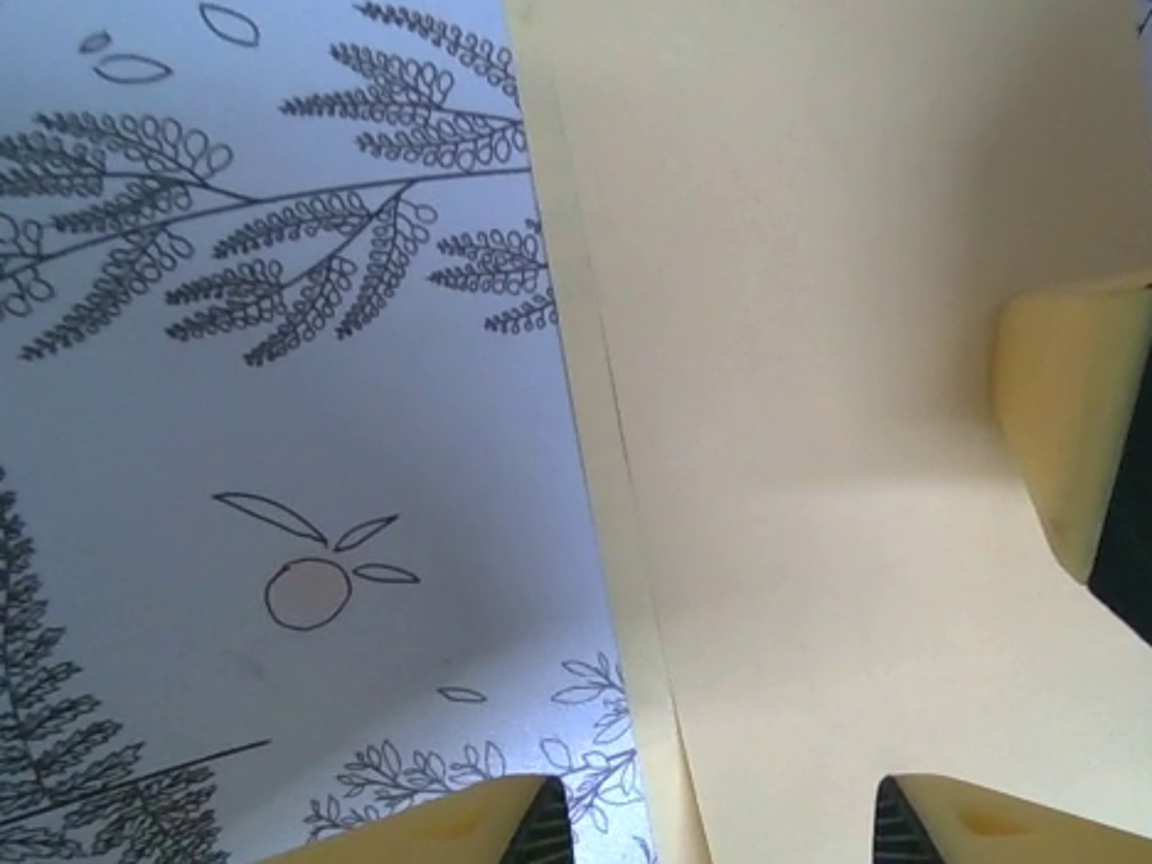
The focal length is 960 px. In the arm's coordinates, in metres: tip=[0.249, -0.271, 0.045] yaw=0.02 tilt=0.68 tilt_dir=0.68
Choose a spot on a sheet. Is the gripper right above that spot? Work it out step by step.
Sheet: at (870, 318)
Where the gripper would land: (588, 730)
Gap right in the picture ≈ 0.045 m
Gap up in the picture ≈ 0.052 m
Picture right, in the arm's axes = (cos(yaw), sin(yaw)) = (cos(0.02), sin(0.02)) = (1.000, 0.020)
Picture up, in the arm's axes = (-sin(yaw), cos(yaw)) = (-0.020, 1.000)
Move = gap right · picture right + gap up · picture up = 0.045 · (1.000, 0.020) + 0.052 · (-0.020, 1.000) = (0.044, 0.053) m
New position = tip + move = (0.249, -0.271) + (0.044, 0.053) = (0.293, -0.218) m
Distance to move = √(0.044² + 0.053²) = 0.069 m
Lined up (within 0.02 m)? 0.069 ≥ 0.02, so no
